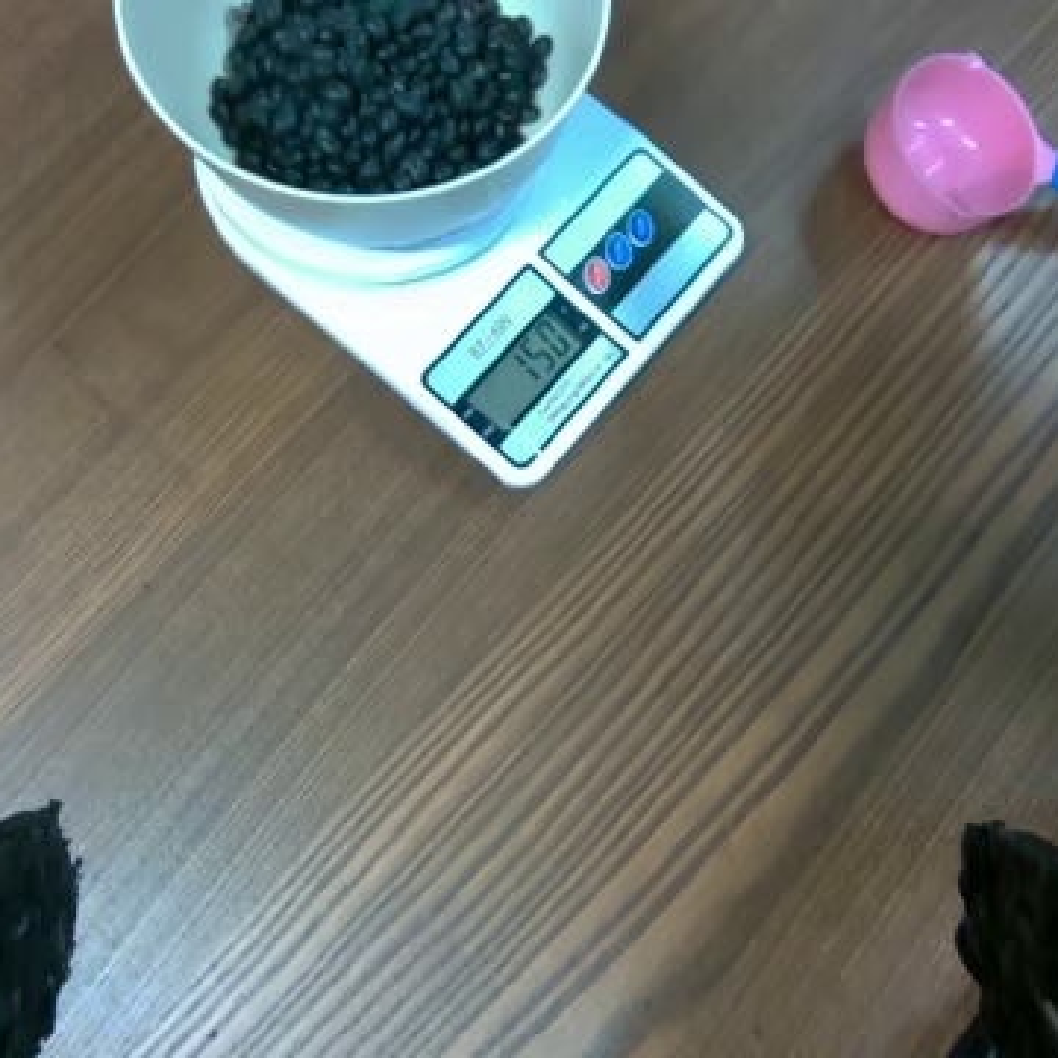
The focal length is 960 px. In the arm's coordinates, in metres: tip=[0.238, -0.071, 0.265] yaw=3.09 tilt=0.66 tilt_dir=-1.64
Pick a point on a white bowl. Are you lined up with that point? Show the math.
White bowl: pixel (160, 42)
Where the gripper would land if lowered straight down: (521, 763)
Gap right in the picture: about -0.130 m
Gap up in the picture: about 0.247 m
Picture right, in the arm's axes = (cos(yaw), sin(yaw)) = (cos(3.09), sin(3.09)) = (-0.999, 0.052)
Picture up, in the arm's axes = (-sin(yaw), cos(yaw)) = (-0.052, -0.999)
Move = gap right * picture right + gap up * picture up = -0.130 * (-0.999, 0.052) + 0.247 * (-0.052, -0.999) = (0.117, -0.254) m
New position = tip + move = (0.238, -0.071) + (0.117, -0.254) = (0.355, -0.325) m
Distance to move = sqrt(0.117^2 + (-0.254)^2) = 0.280 m
Lined up (within 0.02 m)? 0.280 >= 0.02, so no
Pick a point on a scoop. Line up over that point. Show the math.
Scoop: pixel (956, 151)
Where the gripper would land if lowered straight down: (521, 763)
Gap right in the picture: about 0.189 m
Gap up in the picture: about 0.265 m
Picture right, in the arm's axes = (cos(yaw), sin(yaw)) = (cos(3.09), sin(3.09)) = (-0.999, 0.052)
Picture up, in the arm's axes = (-sin(yaw), cos(yaw)) = (-0.052, -0.999)
Move = gap right * picture right + gap up * picture up = 0.189 * (-0.999, 0.052) + 0.265 * (-0.052, -0.999) = (-0.203, -0.255) m
New position = tip + move = (0.238, -0.071) + (-0.203, -0.255) = (0.035, -0.326) m
Distance to move = sqrt((-0.203)^2 + (-0.255)^2) = 0.326 m
Lined up before moving (within 0.02 m)? 0.326 >= 0.02, so no
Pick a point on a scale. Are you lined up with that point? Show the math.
Scale: pixel (512, 318)
Where the gripper would land if lowered straight down: (521, 763)
Gap right in the picture: about -0.006 m
Gap up in the picture: about 0.175 m
Picture right, in the arm's axes = (cos(yaw), sin(yaw)) = (cos(3.09), sin(3.09)) = (-0.999, 0.052)
Picture up, in the arm's axes = (-sin(yaw), cos(yaw)) = (-0.052, -0.999)
Move = gap right * picture right + gap up * picture up = -0.006 * (-0.999, 0.052) + 0.175 * (-0.052, -0.999) = (-0.003, -0.175) m
New position = tip + move = (0.238, -0.071) + (-0.003, -0.175) = (0.235, -0.246) m
Distance to move = sqrt((-0.003)^2 + (-0.175)^2) = 0.175 m
Lined up (within 0.02 m)? 0.175 >= 0.02, so no
